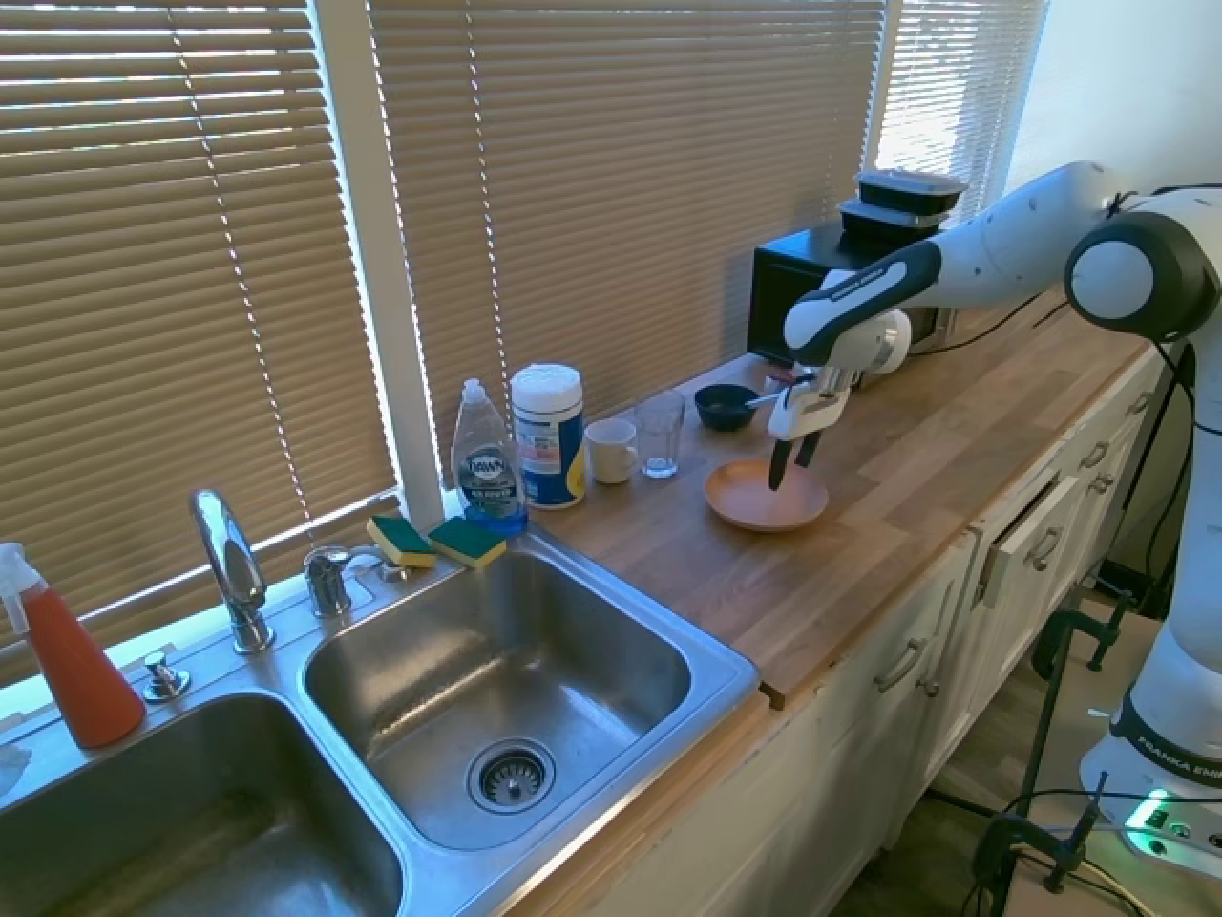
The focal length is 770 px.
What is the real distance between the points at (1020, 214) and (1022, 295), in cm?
9.5
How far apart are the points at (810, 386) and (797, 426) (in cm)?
6.5
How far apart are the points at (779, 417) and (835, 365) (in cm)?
12.3
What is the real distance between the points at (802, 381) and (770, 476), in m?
0.168
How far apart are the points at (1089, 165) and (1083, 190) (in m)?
0.032
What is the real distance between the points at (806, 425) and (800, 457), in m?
0.110
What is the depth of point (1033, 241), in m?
0.777
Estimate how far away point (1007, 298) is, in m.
0.850
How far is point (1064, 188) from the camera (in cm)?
74.6
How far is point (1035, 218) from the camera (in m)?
0.769
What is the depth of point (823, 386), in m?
1.145
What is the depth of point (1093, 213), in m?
0.735
